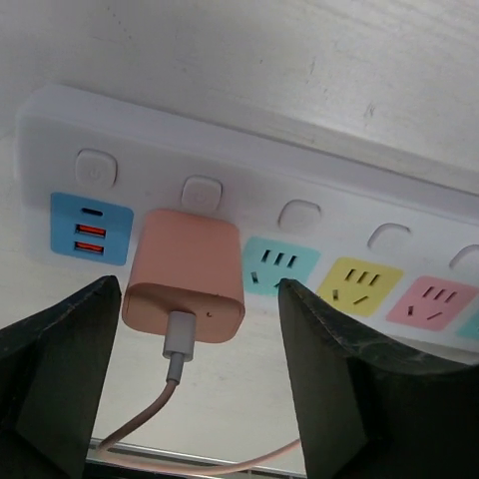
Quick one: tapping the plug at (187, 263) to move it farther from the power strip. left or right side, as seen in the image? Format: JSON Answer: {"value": "right"}
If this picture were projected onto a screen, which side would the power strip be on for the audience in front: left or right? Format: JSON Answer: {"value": "right"}
